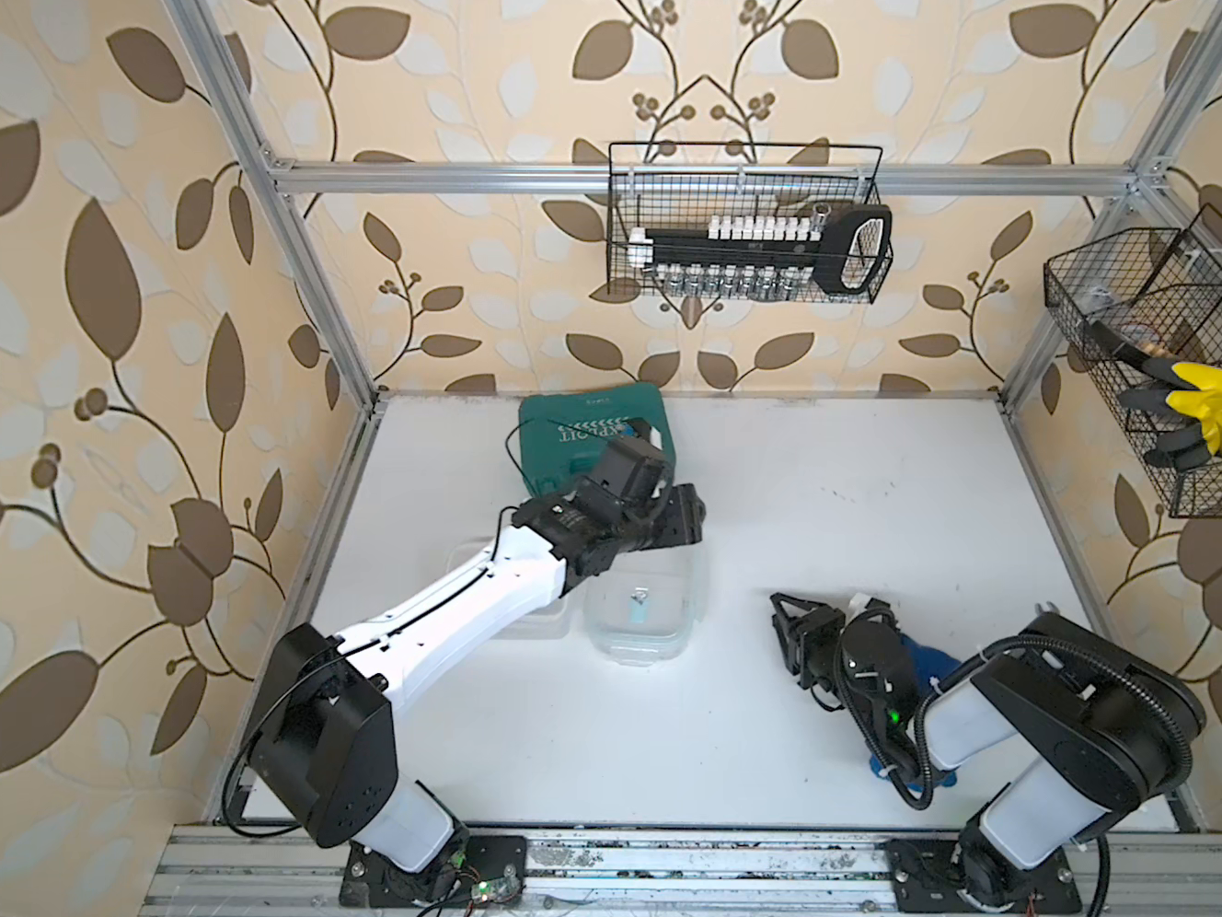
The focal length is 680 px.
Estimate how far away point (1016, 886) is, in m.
0.640
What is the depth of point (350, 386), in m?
1.221
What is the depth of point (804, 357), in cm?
120.7
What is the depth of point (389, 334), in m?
1.166
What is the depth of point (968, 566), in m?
1.004
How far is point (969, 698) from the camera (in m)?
0.576
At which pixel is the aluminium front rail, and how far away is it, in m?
(227, 876), 0.764 m
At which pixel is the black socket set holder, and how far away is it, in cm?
(738, 259), 86.6 cm
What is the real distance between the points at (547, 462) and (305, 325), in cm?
44.4
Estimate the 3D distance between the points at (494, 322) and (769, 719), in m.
0.758
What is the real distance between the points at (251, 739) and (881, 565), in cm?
82.8
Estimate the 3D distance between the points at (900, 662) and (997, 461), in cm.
59.9
